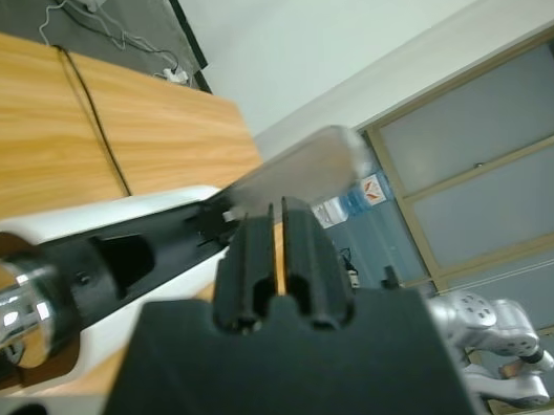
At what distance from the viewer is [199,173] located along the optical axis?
0.700 m

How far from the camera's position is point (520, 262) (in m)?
2.600

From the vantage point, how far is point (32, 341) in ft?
0.530

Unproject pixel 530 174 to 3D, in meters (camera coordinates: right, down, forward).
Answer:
(1.984, -0.256, 2.490)

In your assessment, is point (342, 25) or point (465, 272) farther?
point (465, 272)

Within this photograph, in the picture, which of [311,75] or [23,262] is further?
[311,75]

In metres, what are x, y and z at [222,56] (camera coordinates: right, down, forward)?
(-0.468, -1.304, 2.796)

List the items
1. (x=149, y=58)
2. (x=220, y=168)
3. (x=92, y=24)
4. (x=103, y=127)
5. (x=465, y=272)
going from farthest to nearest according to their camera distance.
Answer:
1. (x=465, y=272)
2. (x=149, y=58)
3. (x=92, y=24)
4. (x=220, y=168)
5. (x=103, y=127)

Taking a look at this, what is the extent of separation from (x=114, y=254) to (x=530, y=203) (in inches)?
123.85

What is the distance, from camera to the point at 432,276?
9.243ft

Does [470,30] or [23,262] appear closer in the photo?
[23,262]

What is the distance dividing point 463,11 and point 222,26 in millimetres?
1810

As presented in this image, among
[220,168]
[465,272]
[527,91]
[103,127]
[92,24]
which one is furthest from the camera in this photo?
[465,272]

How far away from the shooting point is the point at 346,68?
251.1cm

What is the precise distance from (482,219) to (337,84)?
5.374 ft

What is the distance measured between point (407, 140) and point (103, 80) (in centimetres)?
260.8

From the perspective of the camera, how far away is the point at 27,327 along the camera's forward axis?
15.5 cm

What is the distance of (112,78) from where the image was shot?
0.577 metres

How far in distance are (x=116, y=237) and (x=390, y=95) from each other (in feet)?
8.469

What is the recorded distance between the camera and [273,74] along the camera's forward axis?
8.827 ft

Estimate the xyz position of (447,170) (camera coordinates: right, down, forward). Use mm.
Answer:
(1421, -307, 2661)

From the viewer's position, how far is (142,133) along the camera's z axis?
58.4 centimetres

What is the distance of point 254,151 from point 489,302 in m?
0.758
